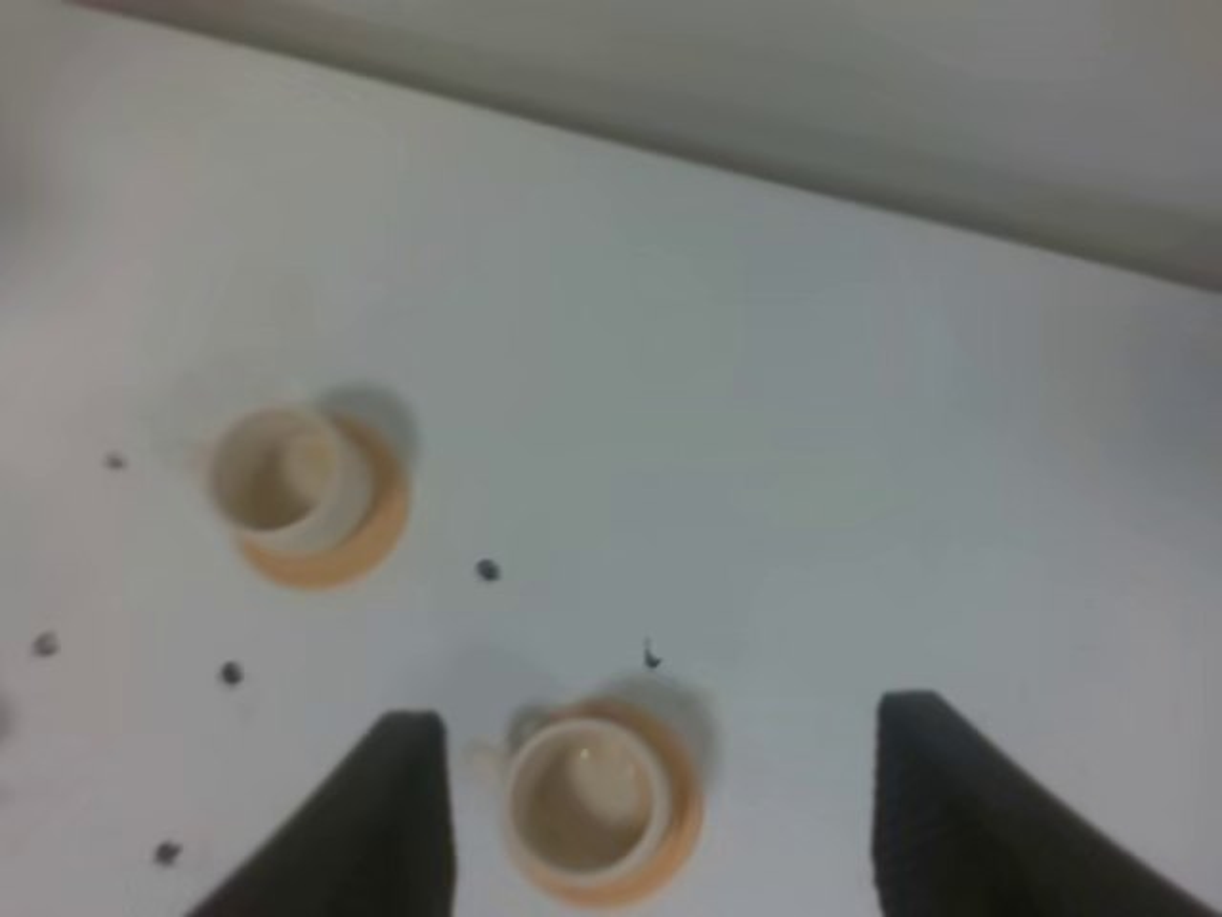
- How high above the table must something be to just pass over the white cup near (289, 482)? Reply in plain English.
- It reaches 47 mm.
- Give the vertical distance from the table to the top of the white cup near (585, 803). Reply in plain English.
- It reaches 45 mm.
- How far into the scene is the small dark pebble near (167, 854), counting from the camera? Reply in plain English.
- The camera is 450 mm from the small dark pebble near (167, 854).
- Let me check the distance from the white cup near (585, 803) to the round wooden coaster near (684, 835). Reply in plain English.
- Around 39 mm.
